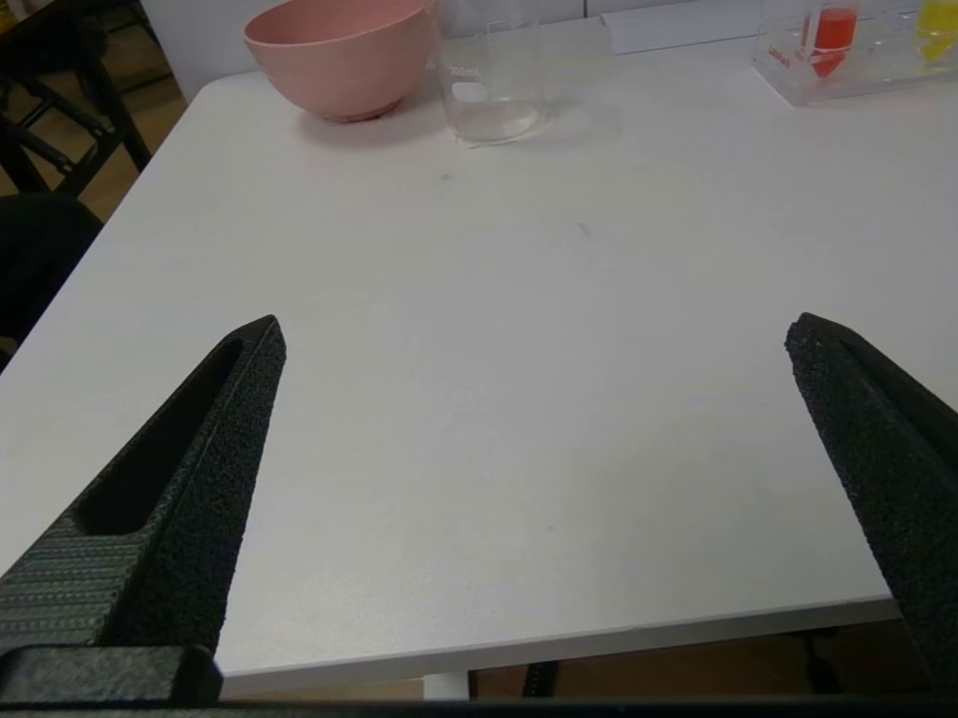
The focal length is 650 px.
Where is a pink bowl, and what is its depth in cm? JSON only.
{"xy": [339, 51], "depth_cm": 44.6}
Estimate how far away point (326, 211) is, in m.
0.415
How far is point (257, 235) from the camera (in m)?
0.407
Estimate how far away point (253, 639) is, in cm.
22.4
